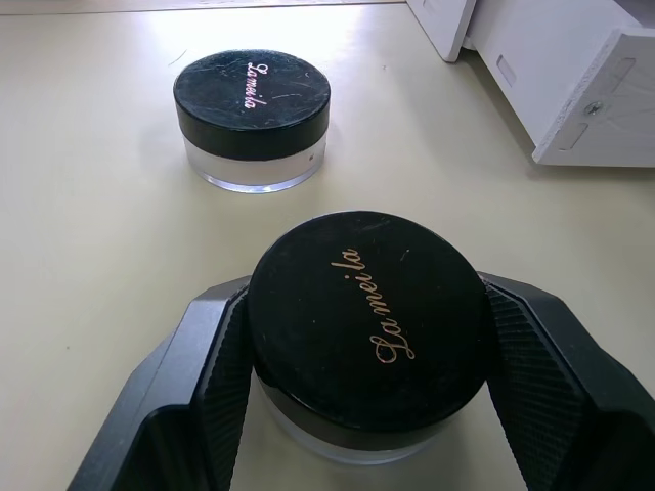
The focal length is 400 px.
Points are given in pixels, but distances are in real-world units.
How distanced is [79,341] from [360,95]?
146 mm

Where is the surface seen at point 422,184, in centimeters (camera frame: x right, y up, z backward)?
(3.6, 2.2, -14.8)

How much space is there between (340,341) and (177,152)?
109mm

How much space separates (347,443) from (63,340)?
76 mm

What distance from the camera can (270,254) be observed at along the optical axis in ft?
0.28

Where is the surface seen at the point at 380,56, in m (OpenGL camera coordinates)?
(0.029, 0.097, -0.208)

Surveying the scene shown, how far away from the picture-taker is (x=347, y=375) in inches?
2.77

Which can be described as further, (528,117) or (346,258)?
(528,117)

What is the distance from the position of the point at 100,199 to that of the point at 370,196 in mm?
91

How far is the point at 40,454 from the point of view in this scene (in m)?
0.08

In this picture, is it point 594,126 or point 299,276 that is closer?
point 299,276

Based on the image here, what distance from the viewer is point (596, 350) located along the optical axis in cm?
6.1

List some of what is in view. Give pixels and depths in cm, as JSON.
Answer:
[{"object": "compact", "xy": [365, 323], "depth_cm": 7.6}]

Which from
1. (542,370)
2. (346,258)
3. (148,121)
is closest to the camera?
(542,370)

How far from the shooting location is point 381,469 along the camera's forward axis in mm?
87

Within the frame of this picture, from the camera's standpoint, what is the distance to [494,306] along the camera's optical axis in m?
0.08

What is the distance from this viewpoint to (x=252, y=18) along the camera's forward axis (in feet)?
0.75

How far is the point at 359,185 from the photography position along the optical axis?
0.480 ft
